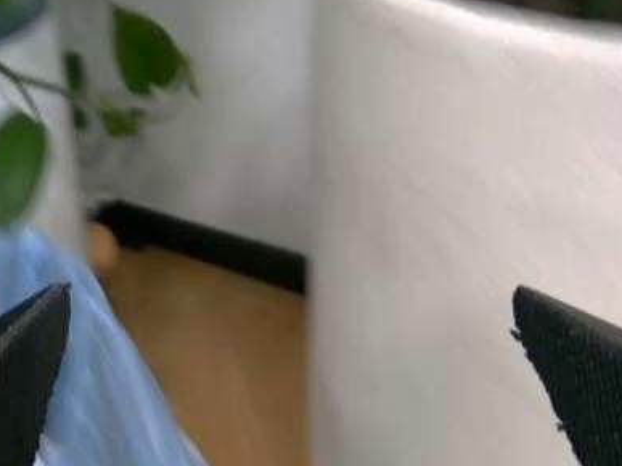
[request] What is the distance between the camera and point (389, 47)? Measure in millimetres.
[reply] I'd estimate 252 mm.
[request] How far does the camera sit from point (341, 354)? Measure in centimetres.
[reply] It's roughly 33.6 cm from the lens.
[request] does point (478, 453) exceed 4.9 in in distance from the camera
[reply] yes
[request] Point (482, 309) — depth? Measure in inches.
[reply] Maybe 9.2 in.
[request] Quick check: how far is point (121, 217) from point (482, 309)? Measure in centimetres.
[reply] Just about 92.8 cm.
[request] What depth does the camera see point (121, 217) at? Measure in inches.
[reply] Somewhere near 40.7 in.
